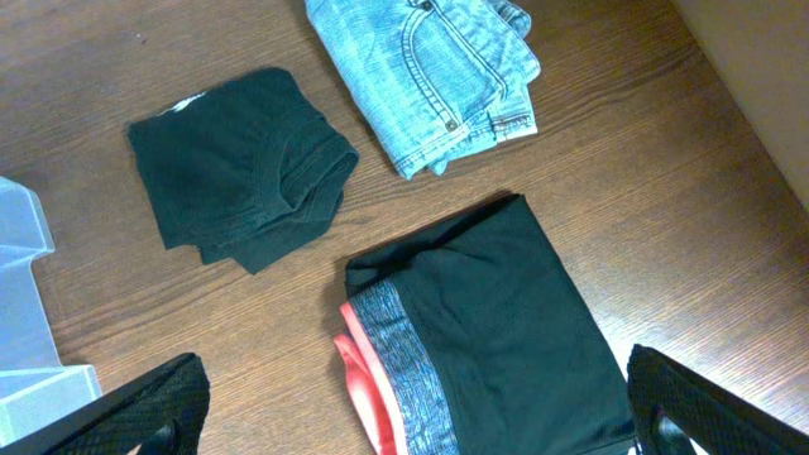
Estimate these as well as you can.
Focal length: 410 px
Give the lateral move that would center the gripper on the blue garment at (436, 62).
2.9 centimetres right.

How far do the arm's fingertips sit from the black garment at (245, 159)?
Roughly 28.8 centimetres.

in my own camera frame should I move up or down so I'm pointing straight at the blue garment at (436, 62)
Up.

